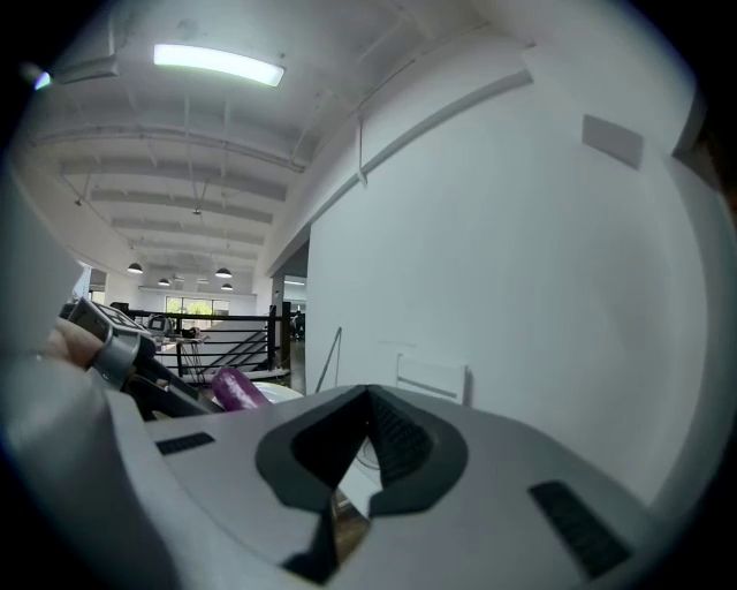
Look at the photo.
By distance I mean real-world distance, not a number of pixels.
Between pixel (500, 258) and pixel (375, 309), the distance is 68 cm.
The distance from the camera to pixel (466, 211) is 64 cm.
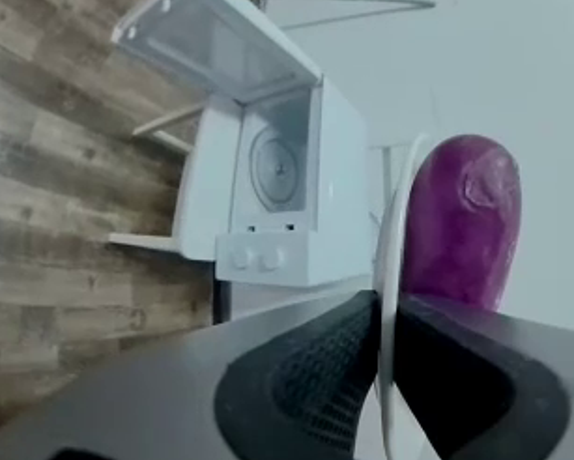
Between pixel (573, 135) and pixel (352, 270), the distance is 72 cm.
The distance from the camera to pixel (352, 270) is 66 cm.
